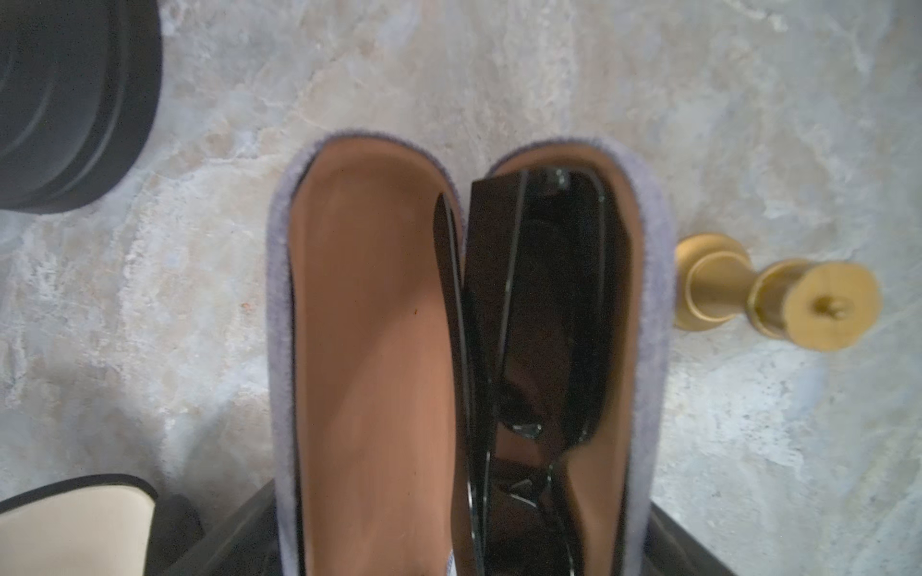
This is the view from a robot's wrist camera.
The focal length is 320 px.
Prompt: how far left right up down to get on the small gold candlestick at pixel (779,299)
Response: Right: 70 mm, up: 58 mm

Prompt: What distance is the small gold candlestick at pixel (779,299) from the camera at?
Response: 69 mm

